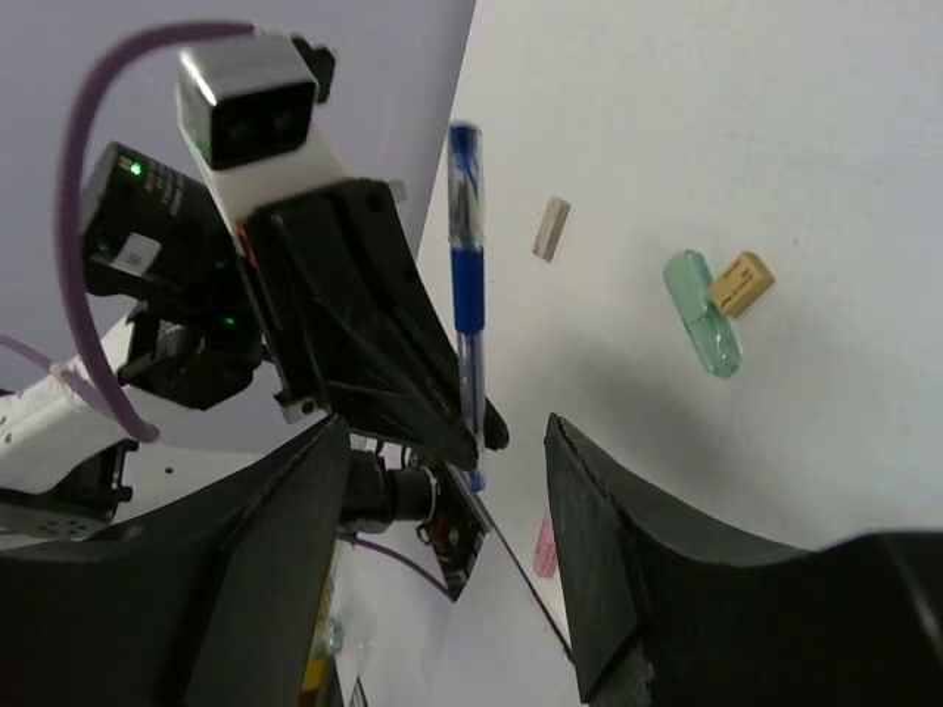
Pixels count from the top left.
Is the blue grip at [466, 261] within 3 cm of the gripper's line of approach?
yep
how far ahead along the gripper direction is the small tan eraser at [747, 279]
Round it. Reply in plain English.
The fingertips would draw even with the small tan eraser at [747, 279] after a forward move of 16 cm.
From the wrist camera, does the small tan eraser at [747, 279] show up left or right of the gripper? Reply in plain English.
To center on the small tan eraser at [747, 279], the arm must translate right.
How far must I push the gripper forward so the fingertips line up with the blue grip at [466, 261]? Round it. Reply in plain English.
For the fingertips to be even with the blue grip at [466, 261], the arm must advance 5 cm.
